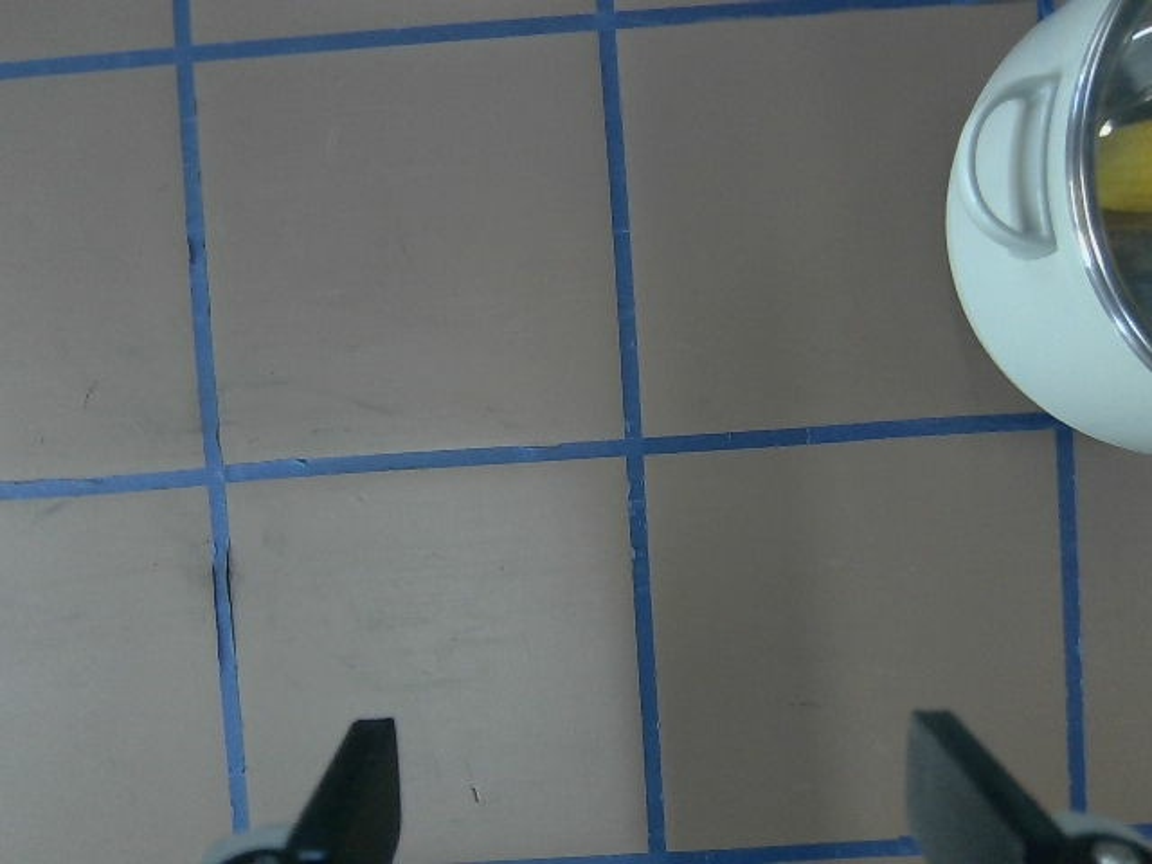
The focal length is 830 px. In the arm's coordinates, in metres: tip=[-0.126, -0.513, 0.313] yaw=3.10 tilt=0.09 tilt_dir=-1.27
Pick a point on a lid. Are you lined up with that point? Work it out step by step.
Lid: at (1118, 139)
Going straight down, the gripper lands at: (621, 527)
Gap right in the picture ≈ 0.230 m
Gap up in the picture ≈ 0.188 m
Picture right, in the arm's axes = (cos(yaw), sin(yaw)) = (cos(3.10), sin(3.10)) = (-0.999, 0.042)
Picture up, in the arm's axes = (-sin(yaw), cos(yaw)) = (-0.042, -0.999)
Move = gap right * picture right + gap up * picture up = 0.230 * (-0.999, 0.042) + 0.188 * (-0.042, -0.999) = (-0.238, -0.178) m
Target = tip + move = (-0.126, -0.513) + (-0.238, -0.178) = (-0.364, -0.691) m
Distance to move = sqrt((-0.238)^2 + (-0.178)^2) = 0.297 m
Lined up (within 0.02 m)? 0.297 >= 0.02, so no
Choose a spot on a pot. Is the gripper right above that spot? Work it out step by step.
Pot: at (1050, 188)
Going straight down, the gripper lands at: (621, 527)
Gap right in the picture ≈ 0.174 m
Gap up in the picture ≈ 0.153 m
Picture right, in the arm's axes = (cos(yaw), sin(yaw)) = (cos(3.10), sin(3.10)) = (-0.999, 0.042)
Picture up, in the arm's axes = (-sin(yaw), cos(yaw)) = (-0.042, -0.999)
Move = gap right * picture right + gap up * picture up = 0.174 * (-0.999, 0.042) + 0.153 * (-0.042, -0.999) = (-0.180, -0.146) m
Target = tip + move = (-0.126, -0.513) + (-0.180, -0.146) = (-0.306, -0.659) m
Distance to move = sqrt((-0.180)^2 + (-0.146)^2) = 0.232 m
Lined up (within 0.02 m)? 0.232 >= 0.02, so no
